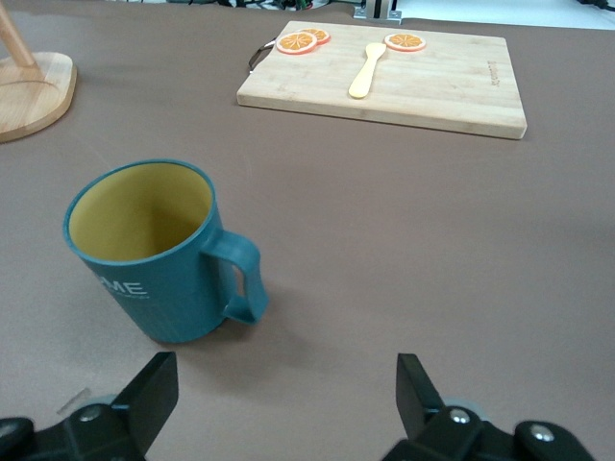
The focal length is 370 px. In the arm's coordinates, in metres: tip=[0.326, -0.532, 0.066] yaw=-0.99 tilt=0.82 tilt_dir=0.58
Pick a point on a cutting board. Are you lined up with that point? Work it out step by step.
Cutting board: at (455, 85)
Spot straight below the gripper: (294, 423)
Offset right in the picture ≈ 0.188 m
Offset up in the picture ≈ 0.368 m
Picture right, in the arm's axes = (cos(yaw), sin(yaw)) = (cos(-0.99), sin(-0.99)) = (0.549, -0.836)
Picture up, in the arm's axes = (-sin(yaw), cos(yaw)) = (0.836, 0.549)
Move = offset right · picture right + offset up · picture up = 0.188 · (0.549, -0.836) + 0.368 · (0.836, 0.549) = (0.411, 0.045) m
New position = tip + move = (0.326, -0.532) + (0.411, 0.045) = (0.737, -0.487) m
Distance to move = √(0.411² + 0.045²) = 0.413 m
Lined up (within 0.02 m)? 0.413 ≥ 0.02, so no
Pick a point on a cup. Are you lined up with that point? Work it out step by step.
Cup: at (144, 225)
Spot straight below the gripper: (294, 423)
Offset right in the picture ≈ -0.106 m
Offset up in the picture ≈ 0.116 m
Picture right, in the arm's axes = (cos(yaw), sin(yaw)) = (cos(-0.99), sin(-0.99)) = (0.549, -0.836)
Picture up, in the arm's axes = (-sin(yaw), cos(yaw)) = (0.836, 0.549)
Move = offset right · picture right + offset up · picture up = -0.106 · (0.549, -0.836) + 0.116 · (0.836, 0.549) = (0.039, 0.152) m
New position = tip + move = (0.326, -0.532) + (0.039, 0.152) = (0.365, -0.380) m
Distance to move = √(0.039² + 0.152²) = 0.157 m
Lined up (within 0.02 m)? 0.157 ≥ 0.02, so no
